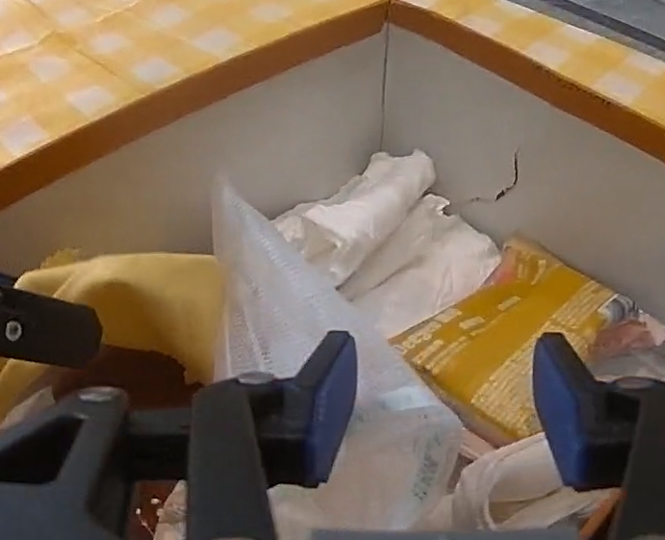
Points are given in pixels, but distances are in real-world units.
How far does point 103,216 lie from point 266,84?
0.09 m

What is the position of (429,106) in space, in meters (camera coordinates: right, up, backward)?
(0.045, 0.077, -0.330)

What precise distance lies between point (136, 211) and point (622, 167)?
0.632ft

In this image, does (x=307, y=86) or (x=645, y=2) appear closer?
(x=307, y=86)

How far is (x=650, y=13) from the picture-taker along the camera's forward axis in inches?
57.25

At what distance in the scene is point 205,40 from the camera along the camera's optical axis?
49.0cm

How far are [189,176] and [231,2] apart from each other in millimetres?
297

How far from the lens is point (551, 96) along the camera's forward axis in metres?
0.28

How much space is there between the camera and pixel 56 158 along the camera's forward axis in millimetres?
240

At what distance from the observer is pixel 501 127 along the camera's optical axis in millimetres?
304

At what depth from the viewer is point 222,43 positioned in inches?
19.07

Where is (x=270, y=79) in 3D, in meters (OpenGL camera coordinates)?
(-0.027, 0.079, -0.294)

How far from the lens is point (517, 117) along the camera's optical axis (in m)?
0.29

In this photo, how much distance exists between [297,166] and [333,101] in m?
0.03

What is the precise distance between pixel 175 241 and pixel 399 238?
10.2 centimetres

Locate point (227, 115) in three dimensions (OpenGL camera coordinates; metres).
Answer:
(-0.044, 0.062, -0.288)

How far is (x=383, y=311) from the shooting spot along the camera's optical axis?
1.011 ft

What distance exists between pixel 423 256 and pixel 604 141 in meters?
0.10

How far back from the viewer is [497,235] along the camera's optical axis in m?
0.33
